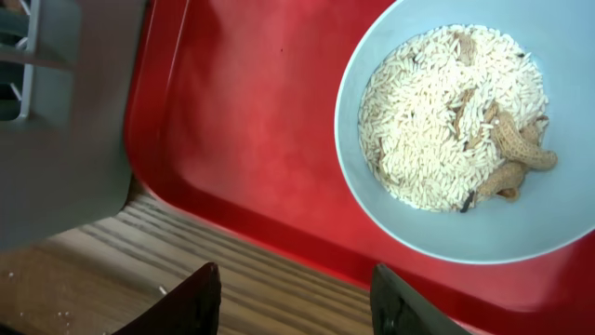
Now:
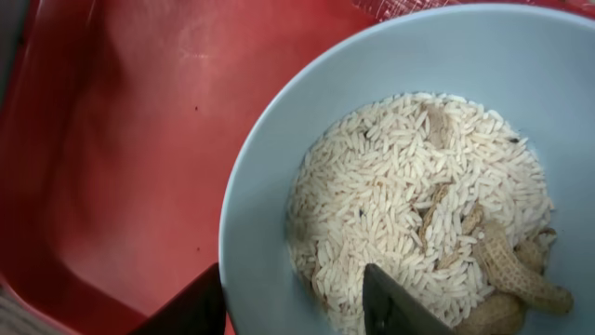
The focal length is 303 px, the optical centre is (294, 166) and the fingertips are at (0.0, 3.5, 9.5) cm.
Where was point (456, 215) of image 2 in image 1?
[479, 109]
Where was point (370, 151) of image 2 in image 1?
[417, 70]
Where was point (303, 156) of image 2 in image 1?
[369, 78]
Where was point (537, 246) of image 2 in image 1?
[535, 128]
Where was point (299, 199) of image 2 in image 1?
[367, 109]
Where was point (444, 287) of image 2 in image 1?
[471, 161]
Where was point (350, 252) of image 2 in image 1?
[405, 142]
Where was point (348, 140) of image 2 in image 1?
[401, 63]
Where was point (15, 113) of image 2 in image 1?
[146, 61]
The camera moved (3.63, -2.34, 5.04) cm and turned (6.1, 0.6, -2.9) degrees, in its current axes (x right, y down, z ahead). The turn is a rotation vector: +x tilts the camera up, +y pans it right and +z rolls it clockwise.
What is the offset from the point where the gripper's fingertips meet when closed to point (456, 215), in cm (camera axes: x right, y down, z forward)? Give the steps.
Match in image 1: (479, 109)
Lens distortion: small
Without the rotation = (479, 109) rotated by (-6.1, -0.6, 2.9) degrees = (474, 151)
Disparity in y = 151 - 215 = -64 px
Pixels from centre = 151 - 166 = -15 px
Depth = (focal length · move down - pixels from centre · move ahead) / disparity = (303 · (-2.34) - (-15) · 5.04) / (-64) = (-709.02 - (-75.6)) / (-64) = -633.42 / (-64) = 9.9 cm
Right of the camera = (x - centre x) · depth / focal length = (456 - 294) · 9.9 / 303 = 5.3 cm
Down from the camera = (y - centre y) · depth / focal length = (215 - 166) · 9.9 / 303 = 1.6 cm
Offset = (right, down, depth) - fingertips = (5.3, 1.6, 9.9) - (0.0, 3.5, 9.5) = (5.3, -1.9, 0.4) cm
Between the fingers? no
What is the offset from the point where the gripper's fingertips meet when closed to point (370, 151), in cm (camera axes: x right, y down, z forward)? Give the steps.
Match in image 1: (417, 70)
Lens distortion: small
Without the rotation = (417, 70) rotated by (-6.1, -0.6, 2.9) degrees = (414, 111)
Disparity in x = 414 - 370 = 44 px
Pixels from centre = 414 - 294 = 120 px
Depth = (focal length · move right - pixels from centre · move ahead) / disparity = (303 · 3.63 - 120 · 5.04) / 44 = (1099.89 - 604.8) / 44 = 495.09 / 44 = 11.3 cm
Right of the camera = (x - centre x) · depth / focal length = (370 - 294) · 11.3 / 303 = 2.8 cm
Down from the camera = (y - centre y) · depth / focal length = (151 - 166) · 11.3 / 303 = -0.6 cm
Offset = (right, down, depth) - fingertips = (2.8, -0.6, 11.3) - (0.0, 3.5, 9.5) = (2.8, -4.1, 1.8) cm
Between the fingers? no
